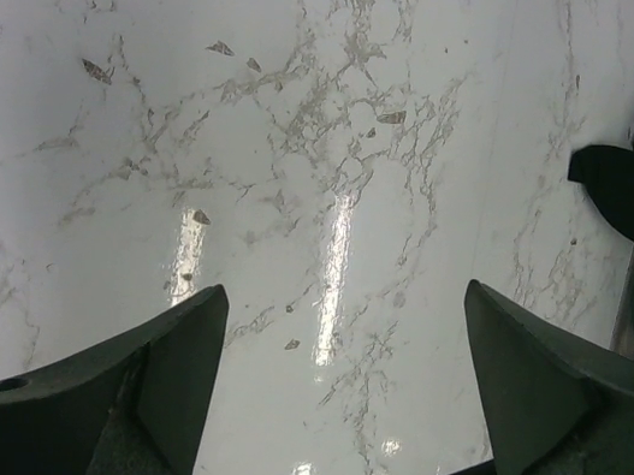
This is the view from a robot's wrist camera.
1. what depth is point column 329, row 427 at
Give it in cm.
34.0 centimeters
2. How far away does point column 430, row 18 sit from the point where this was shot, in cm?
32.6 centimeters
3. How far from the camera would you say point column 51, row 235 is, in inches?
8.9 inches
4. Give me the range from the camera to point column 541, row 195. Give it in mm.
435 millimeters
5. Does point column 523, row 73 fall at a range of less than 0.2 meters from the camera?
no
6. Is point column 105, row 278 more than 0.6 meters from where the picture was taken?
no
